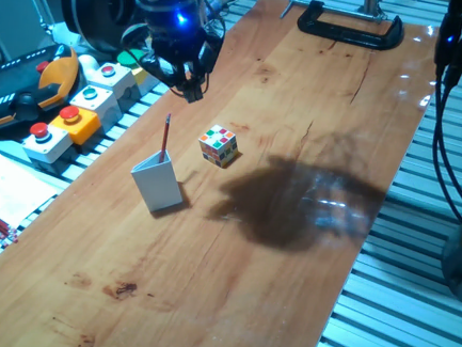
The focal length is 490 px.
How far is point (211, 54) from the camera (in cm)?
77.7
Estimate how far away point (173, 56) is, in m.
0.736
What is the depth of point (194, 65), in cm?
76.8
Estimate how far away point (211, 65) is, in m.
0.789
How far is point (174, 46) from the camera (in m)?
0.736
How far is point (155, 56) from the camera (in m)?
0.738
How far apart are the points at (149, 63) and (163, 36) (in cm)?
5.5
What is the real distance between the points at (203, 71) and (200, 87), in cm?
2.9
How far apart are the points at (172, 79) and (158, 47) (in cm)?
6.0
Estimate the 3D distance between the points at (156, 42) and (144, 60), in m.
0.039
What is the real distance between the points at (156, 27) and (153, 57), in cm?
5.6
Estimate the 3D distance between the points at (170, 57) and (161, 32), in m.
0.051
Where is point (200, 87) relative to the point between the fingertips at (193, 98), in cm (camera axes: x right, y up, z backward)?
1.4, 1.6, 1.7
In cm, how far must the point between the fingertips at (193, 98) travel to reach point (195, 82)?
3.8
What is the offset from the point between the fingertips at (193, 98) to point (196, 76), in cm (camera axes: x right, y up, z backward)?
1.3, 2.9, 4.0
